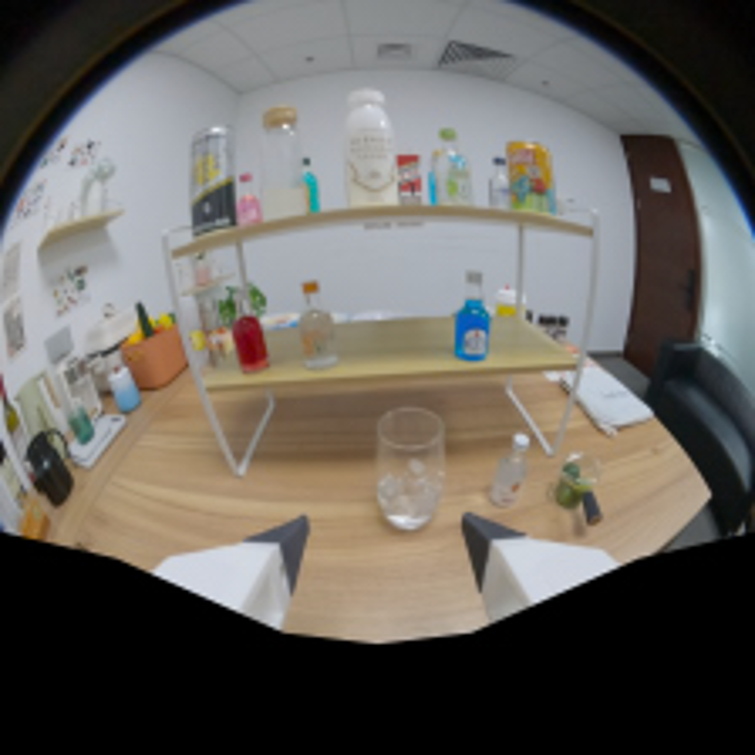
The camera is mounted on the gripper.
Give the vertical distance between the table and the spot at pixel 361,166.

Its height is 37.4 centimetres.

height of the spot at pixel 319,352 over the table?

It's 18.1 centimetres up.

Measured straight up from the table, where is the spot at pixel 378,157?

Its height is 38.3 centimetres.

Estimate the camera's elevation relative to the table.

It's 30.2 centimetres up.

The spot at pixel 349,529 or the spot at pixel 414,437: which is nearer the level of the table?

It's the spot at pixel 349,529.

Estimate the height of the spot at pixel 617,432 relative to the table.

Its height is 0.0 centimetres.

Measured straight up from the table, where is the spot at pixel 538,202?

It's 34.6 centimetres up.

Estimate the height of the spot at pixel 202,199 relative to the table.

Its height is 37.5 centimetres.

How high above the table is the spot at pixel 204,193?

It's 38.1 centimetres up.

